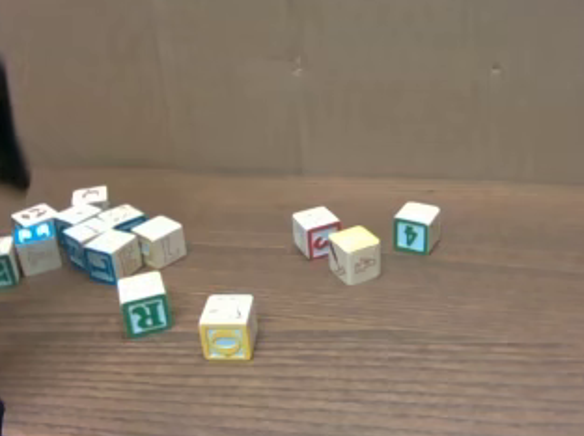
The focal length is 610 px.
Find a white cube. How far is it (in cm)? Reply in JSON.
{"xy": [161, 231], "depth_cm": 48.5}
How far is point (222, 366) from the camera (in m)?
0.380
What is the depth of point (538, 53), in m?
0.550
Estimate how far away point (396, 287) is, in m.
0.448
